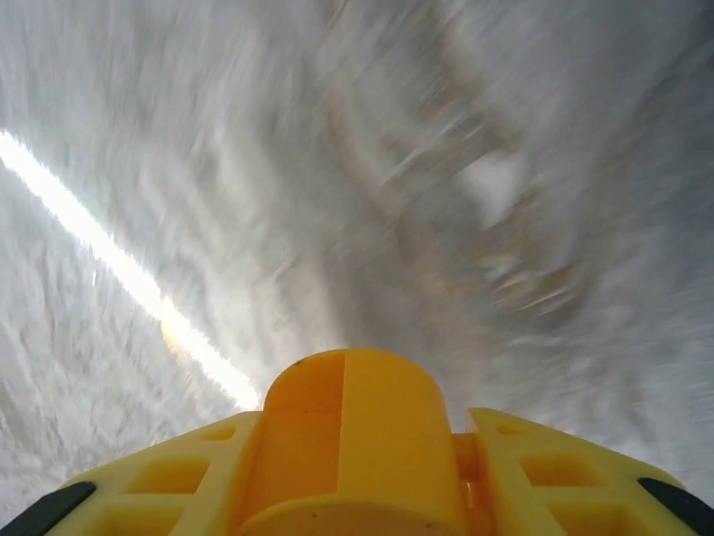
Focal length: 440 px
Give me the depth of the point at column 34, row 246. A rough figure will do. Reply in plain English.
Answer: Estimated at 13 cm.
Given 10 cm, is the round brick at pixel column 351, row 424 nearer the camera than that? (Y/N)
Answer: Y
Next, the distance between the round brick at pixel column 351, row 424 and the point at column 657, row 332. A rough figure will do. Reply in plain English.
Answer: About 14 cm, straight-line.
